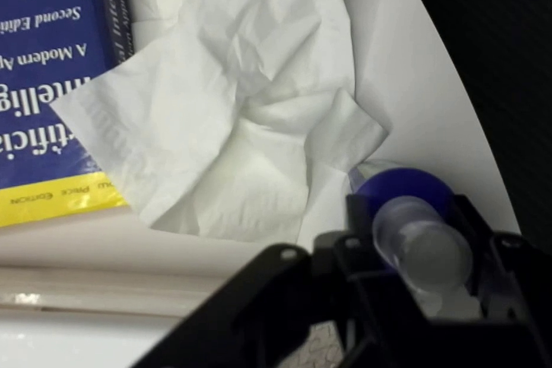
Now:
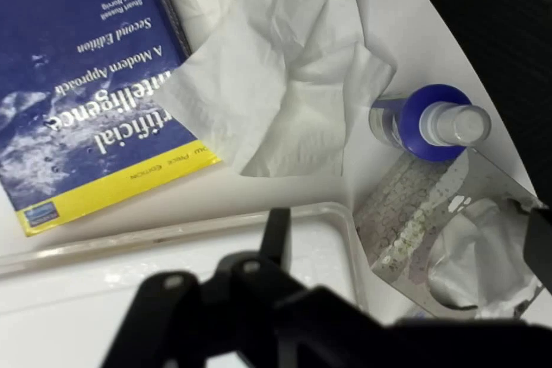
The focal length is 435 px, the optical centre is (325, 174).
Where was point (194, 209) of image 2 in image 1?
[99, 255]
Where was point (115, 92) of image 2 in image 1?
[17, 91]
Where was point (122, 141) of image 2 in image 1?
[11, 153]
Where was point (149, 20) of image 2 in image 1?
[79, 10]
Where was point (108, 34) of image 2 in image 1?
[25, 18]
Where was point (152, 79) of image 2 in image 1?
[66, 83]
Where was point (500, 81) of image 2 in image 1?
[535, 165]
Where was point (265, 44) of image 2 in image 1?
[215, 66]
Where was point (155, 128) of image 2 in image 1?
[56, 145]
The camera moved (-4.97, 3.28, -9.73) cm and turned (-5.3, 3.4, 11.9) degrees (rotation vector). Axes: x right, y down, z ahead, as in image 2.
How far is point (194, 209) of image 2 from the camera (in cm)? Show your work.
In image 1: (99, 255)
Lens distortion: small
Corrected for the turn = (99, 255) rotated by (5.3, -3.4, -11.9) degrees = (88, 264)
Parallax in x = 88 - 194 = -106 px
Pixels from centre = 88 - 325 = -237 px
Depth = (focal length * move right - pixels from centre * move ahead) / parallax = (435 * (-4.97) - (-237) * (-9.73)) / (-106) = (-2161.95 - 2306.01) / (-106) = -4467.96 / (-106) = 42.2 cm
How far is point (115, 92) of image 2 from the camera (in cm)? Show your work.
In image 1: (17, 91)
Lens distortion: small
Corrected for the turn = (17, 91) rotated by (5.3, -3.4, -11.9) degrees = (-44, 117)
Parallax in x = -44 - 115 = -159 px
Pixels from centre = -44 - 325 = -369 px
Depth = (focal length * move right - pixels from centre * move ahead) / parallax = (435 * (-4.97) - (-369) * (-9.73)) / (-159) = (-2161.95 - 3590.37) / (-159) = -5752.32 / (-159) = 36.2 cm
